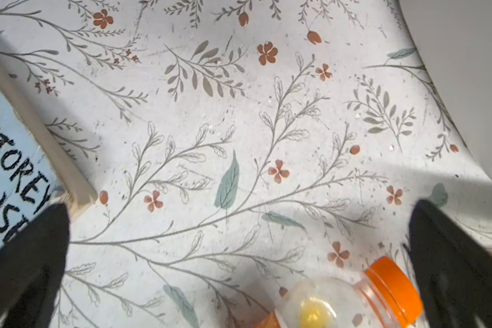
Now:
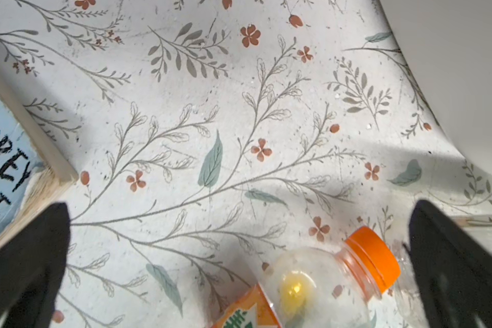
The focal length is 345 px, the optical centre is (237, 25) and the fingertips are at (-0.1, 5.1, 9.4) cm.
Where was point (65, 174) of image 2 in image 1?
[83, 196]
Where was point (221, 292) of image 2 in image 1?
[238, 316]
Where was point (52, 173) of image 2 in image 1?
[71, 196]
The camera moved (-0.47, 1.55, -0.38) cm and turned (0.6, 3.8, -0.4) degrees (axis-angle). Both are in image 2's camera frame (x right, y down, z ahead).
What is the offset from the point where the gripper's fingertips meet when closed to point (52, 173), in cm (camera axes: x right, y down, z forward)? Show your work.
Match in image 1: (71, 196)
Lens distortion: small
Corrected for the turn = (71, 196) rotated by (-0.6, -3.8, 0.4) degrees = (40, 205)
Parallax in y = 205 - 173 = 32 px
Pixels from centre = 205 - 25 = 180 px
Depth = (focal length · move down - pixels from centre · move ahead) / parallax = (345 · 1.55 - 180 · (-0.38)) / 32 = (534.75 - (-68.4)) / 32 = 603.15 / 32 = 18.8 cm
Right of the camera ≈ -10.1 cm
Down from the camera ≈ 7.5 cm
From the fingertips = (right, down, depth) - fingertips = (-10.1, 7.5, 18.8) - (-0.1, 5.1, 9.4) = (-10.0, 2.4, 9.4) cm
Would closing now pinch that exact spot? no
